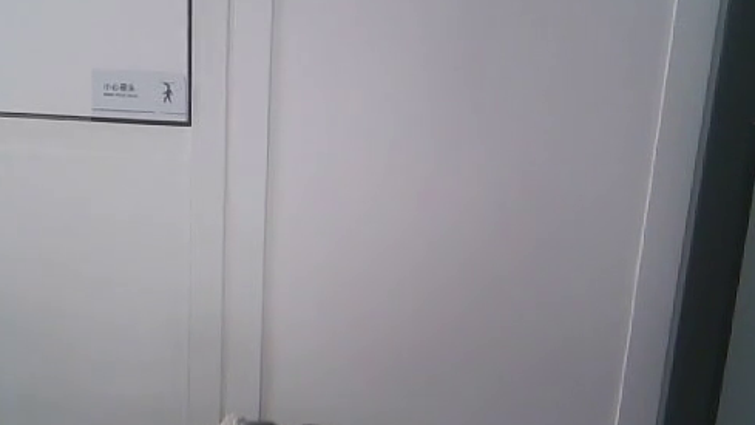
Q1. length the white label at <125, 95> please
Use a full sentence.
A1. The physical length of the white label at <125, 95> comes to roughly 14.7 centimetres.

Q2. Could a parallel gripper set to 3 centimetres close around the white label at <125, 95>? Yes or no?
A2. No.

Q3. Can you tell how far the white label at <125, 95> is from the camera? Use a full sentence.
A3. Judging by eye, the white label at <125, 95> is 115.4 centimetres from the camera.

